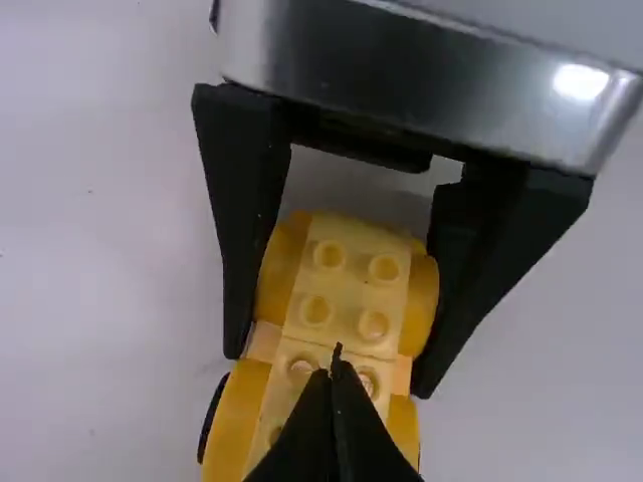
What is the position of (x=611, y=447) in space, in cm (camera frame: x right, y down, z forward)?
(9.9, 7.1, 13.7)

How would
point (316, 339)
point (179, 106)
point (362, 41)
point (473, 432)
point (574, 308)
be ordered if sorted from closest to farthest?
1. point (362, 41)
2. point (316, 339)
3. point (473, 432)
4. point (574, 308)
5. point (179, 106)

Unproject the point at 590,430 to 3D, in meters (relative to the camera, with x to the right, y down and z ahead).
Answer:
(0.093, 0.066, 0.139)

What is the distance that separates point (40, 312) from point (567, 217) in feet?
0.548

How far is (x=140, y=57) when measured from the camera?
18.6 cm

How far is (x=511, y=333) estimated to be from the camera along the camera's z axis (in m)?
0.150

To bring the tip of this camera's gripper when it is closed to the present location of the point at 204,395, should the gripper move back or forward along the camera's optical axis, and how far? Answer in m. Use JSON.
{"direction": "forward", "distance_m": 0.036}

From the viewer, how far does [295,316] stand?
106mm

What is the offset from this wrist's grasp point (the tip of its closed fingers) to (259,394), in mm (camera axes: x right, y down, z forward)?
(-20, 6, 12)

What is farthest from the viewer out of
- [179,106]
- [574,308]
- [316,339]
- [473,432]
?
[179,106]

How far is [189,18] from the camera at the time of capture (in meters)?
0.199

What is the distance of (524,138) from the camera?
0.083 meters

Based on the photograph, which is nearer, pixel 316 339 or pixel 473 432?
pixel 316 339

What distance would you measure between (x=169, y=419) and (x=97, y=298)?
0.166 ft

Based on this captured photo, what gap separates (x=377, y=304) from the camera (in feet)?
0.357

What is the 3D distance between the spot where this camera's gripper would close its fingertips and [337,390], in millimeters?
18

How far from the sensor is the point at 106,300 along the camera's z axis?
0.460ft

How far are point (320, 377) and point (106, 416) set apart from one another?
0.282 ft

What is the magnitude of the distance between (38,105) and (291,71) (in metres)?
0.153

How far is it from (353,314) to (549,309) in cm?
9.4

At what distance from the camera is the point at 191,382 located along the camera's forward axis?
0.132m

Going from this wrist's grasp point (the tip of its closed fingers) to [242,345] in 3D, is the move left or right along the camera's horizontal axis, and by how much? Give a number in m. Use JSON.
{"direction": "left", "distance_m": 0.028}

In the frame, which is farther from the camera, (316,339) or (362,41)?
(316,339)

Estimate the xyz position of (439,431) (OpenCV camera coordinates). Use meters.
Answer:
(0.038, 0.064, 0.134)

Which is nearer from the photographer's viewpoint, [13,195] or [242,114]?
[242,114]

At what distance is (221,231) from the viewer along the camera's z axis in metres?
0.101
